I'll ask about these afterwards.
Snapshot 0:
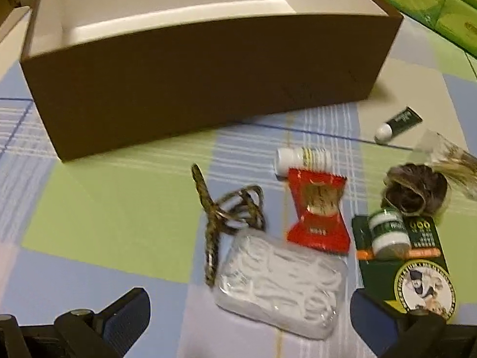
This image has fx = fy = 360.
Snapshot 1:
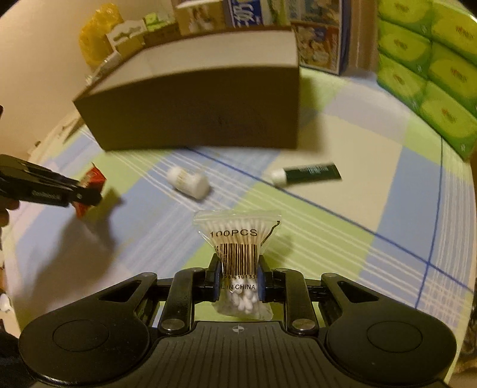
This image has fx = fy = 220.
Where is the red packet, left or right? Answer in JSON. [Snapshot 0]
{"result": "right"}
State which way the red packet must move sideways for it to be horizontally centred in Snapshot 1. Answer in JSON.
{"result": "right"}
